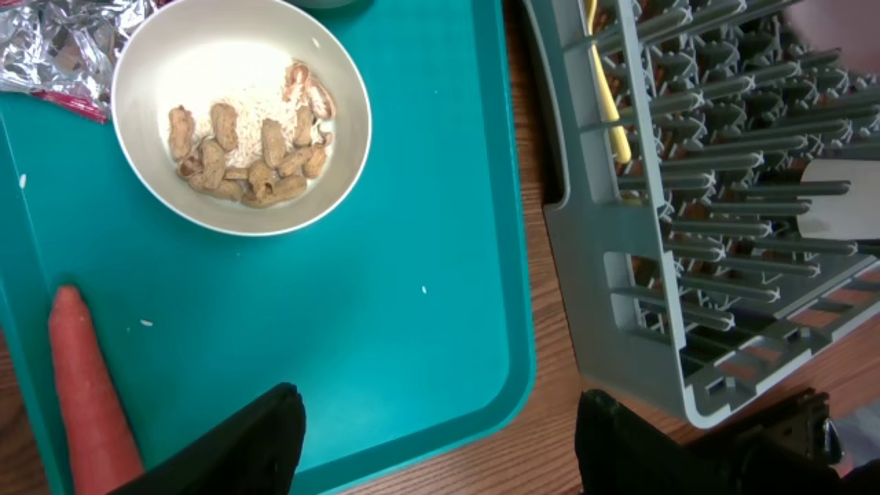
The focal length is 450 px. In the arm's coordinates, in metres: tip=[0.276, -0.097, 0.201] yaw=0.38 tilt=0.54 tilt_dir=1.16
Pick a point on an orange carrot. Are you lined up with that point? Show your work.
Orange carrot: at (105, 458)
Spot straight below the gripper: (310, 274)
Gap right in the image ~ -0.109 m
Gap up in the image ~ -0.090 m
Image right, in the arm's axes = (cos(yaw), sin(yaw)) = (cos(0.38), sin(0.38)) = (0.929, 0.371)
Image up, in the arm's axes = (-sin(yaw), cos(yaw)) = (-0.371, 0.929)
Move = gap right * image right + gap up * image up = -0.109 * (0.929, 0.371) + (-0.090) * (-0.371, 0.929) = (-0.068, -0.124) m
New position = tip + move = (0.276, -0.097) + (-0.068, -0.124) = (0.208, -0.221) m
Length of the move = sqrt((-0.068)**2 + (-0.124)**2) = 0.141 m
Lined up (within 0.02 m)? 0.141 >= 0.02, so no
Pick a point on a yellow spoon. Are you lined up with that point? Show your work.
Yellow spoon: at (619, 135)
Spot straight below the gripper: (310, 274)
Gap right in the image ~ 0.184 m
Gap up in the image ~ 0.090 m
Image right, in the arm's axes = (cos(yaw), sin(yaw)) = (cos(0.38), sin(0.38)) = (0.929, 0.371)
Image up, in the arm's axes = (-sin(yaw), cos(yaw)) = (-0.371, 0.929)
Move = gap right * image right + gap up * image up = 0.184 * (0.929, 0.371) + 0.090 * (-0.371, 0.929) = (0.138, 0.152) m
New position = tip + move = (0.276, -0.097) + (0.138, 0.152) = (0.414, 0.055) m
Length of the move = sqrt(0.138**2 + 0.152**2) = 0.205 m
Lined up (within 0.02 m)? 0.205 >= 0.02, so no
